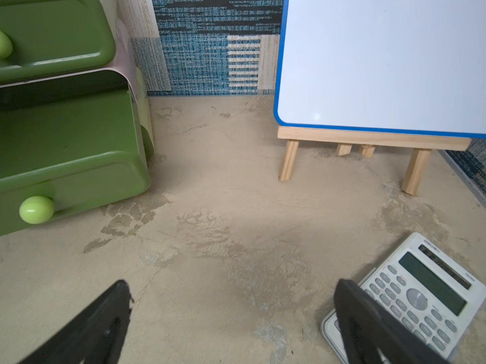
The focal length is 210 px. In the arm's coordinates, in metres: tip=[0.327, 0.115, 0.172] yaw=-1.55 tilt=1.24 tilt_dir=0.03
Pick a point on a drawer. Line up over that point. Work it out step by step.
Drawer: at (31, 137)
Spot straight below the gripper: (238, 351)
Offset right in the image: about -0.264 m
Offset up in the image: about 0.189 m
Image right, in the arm's axes = (cos(yaw), sin(yaw)) = (cos(-1.55), sin(-1.55)) = (0.021, -1.000)
Image up, in the arm's axes = (-sin(yaw), cos(yaw)) = (1.000, 0.021)
Move = offset right * image right + offset up * image up = -0.264 * (0.021, -1.000) + 0.189 * (1.000, 0.021) = (0.183, 0.268) m
Target = tip + move = (0.327, 0.115) + (0.183, 0.268) = (0.510, 0.383) m
Length of the move = sqrt(0.183^2 + 0.268^2) = 0.325 m
Lined up to begin with (within 0.02 m)? 0.325 >= 0.02, so no
